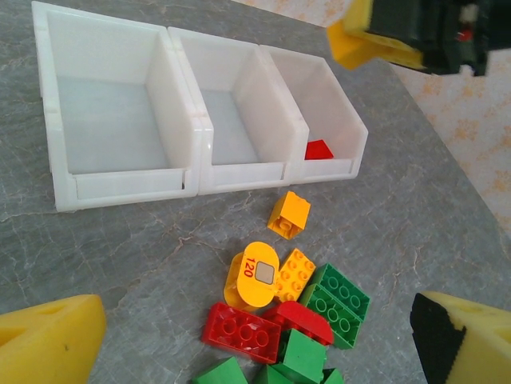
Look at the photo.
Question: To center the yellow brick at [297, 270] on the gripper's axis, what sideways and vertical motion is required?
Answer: Right: 4.5 cm, down: 15.1 cm

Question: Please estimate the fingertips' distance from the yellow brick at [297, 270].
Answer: Around 25.6 cm

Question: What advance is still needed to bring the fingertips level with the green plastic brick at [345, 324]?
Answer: Around 16.3 cm

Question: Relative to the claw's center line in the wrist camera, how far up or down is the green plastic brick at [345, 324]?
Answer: Down: 19.0 cm

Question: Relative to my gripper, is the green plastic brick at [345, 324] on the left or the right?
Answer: Right

